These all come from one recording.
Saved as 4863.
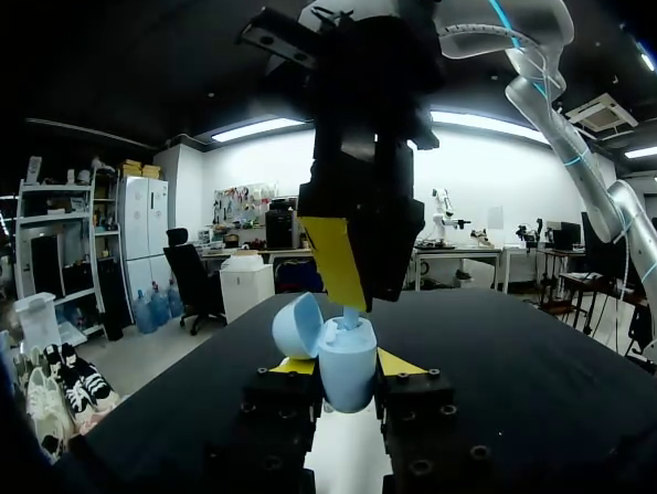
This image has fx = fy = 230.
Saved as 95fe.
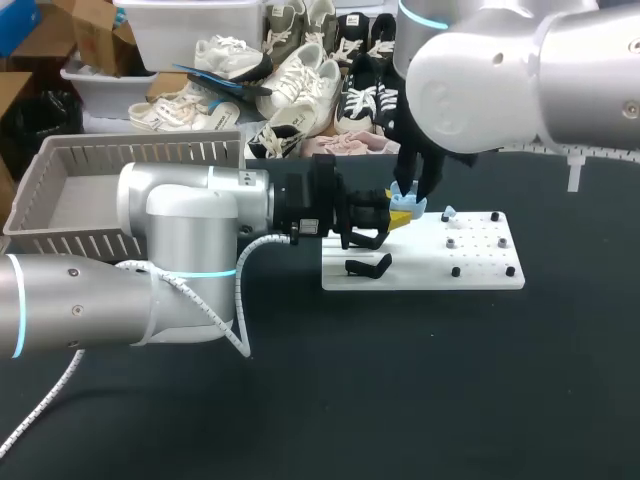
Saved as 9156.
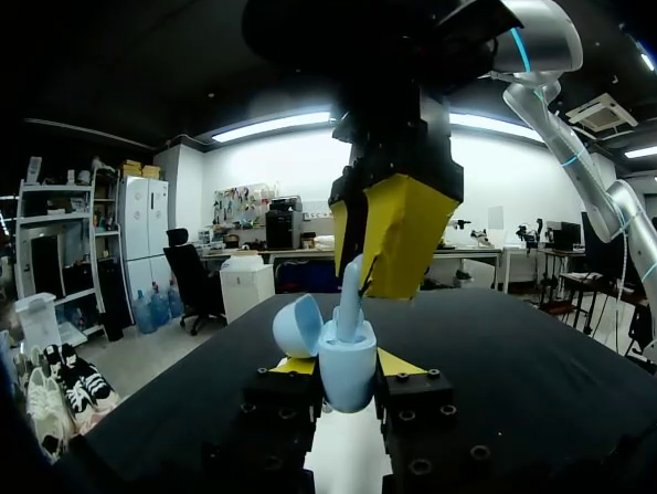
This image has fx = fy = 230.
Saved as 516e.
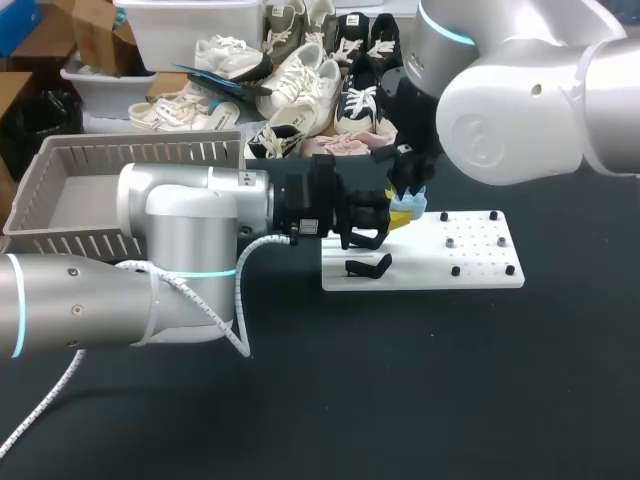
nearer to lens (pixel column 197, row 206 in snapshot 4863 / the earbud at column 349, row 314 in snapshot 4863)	earbud at column 349, row 314 in snapshot 4863
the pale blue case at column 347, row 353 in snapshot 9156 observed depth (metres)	0.07
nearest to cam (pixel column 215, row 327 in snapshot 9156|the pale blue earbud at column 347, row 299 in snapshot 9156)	pale blue earbud at column 347, row 299 in snapshot 9156
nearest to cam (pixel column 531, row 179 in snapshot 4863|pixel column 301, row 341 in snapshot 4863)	pixel column 301, row 341 in snapshot 4863
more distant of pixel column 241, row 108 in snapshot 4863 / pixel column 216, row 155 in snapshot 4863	pixel column 216, row 155 in snapshot 4863
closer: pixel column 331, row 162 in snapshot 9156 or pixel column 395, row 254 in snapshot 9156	pixel column 395, row 254 in snapshot 9156
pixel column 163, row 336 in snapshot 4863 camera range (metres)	1.92
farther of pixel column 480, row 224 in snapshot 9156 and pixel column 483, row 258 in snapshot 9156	pixel column 480, row 224 in snapshot 9156
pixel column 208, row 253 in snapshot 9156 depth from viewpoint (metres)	2.94
